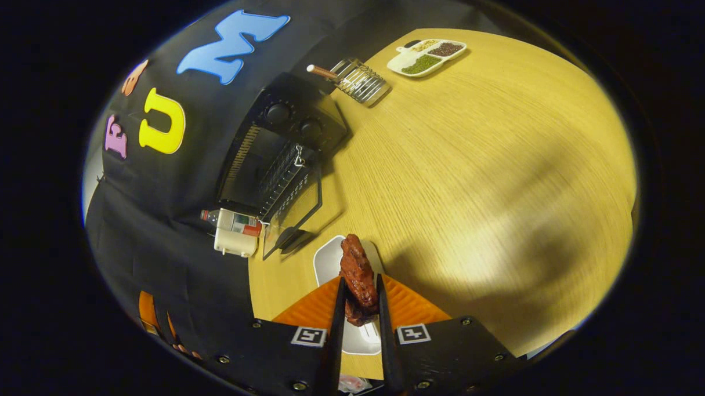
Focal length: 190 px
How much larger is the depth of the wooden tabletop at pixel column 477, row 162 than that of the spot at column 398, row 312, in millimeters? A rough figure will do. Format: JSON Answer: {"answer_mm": 61}
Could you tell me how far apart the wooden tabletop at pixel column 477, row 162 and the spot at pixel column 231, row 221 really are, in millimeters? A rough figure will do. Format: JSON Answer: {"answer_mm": 545}
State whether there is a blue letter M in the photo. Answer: Yes, there is a blue M.
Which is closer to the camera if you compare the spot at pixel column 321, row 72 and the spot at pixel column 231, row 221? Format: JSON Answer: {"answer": "spot at pixel column 321, row 72"}
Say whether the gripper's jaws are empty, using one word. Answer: No
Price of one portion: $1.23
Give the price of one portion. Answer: One portion costs $1.23.
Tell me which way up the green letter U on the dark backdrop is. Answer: The letter U on the backdrop is yellow, not green.
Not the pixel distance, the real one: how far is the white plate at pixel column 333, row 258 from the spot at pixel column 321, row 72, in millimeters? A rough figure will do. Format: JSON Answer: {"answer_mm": 294}
